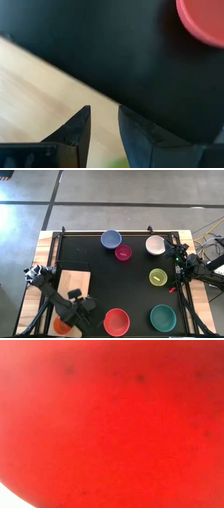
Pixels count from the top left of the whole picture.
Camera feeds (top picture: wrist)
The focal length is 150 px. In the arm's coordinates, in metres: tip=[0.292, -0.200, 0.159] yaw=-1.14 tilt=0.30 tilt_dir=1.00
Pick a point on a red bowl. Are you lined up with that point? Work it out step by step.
Red bowl: pixel (211, 21)
Going straight down, the gripper lands at: (112, 87)
Gap right in the image: about 0.133 m
Gap up in the image: about 0.096 m
Image right, in the arm's axes = (cos(yaw), sin(yaw)) = (cos(-1.14), sin(-1.14)) = (0.418, -0.909)
Image up, in the arm's axes = (-sin(yaw), cos(yaw)) = (0.909, 0.418)
Move = gap right * image right + gap up * image up = 0.133 * (0.418, -0.909) + 0.096 * (0.909, 0.418) = (0.143, -0.081) m
Target = tip + move = (0.292, -0.200) + (0.143, -0.081) = (0.435, -0.281) m
Length of the move = sqrt(0.143^2 + (-0.081)^2) = 0.164 m
Lined up (within 0.02 m)? 0.164 >= 0.02, so no
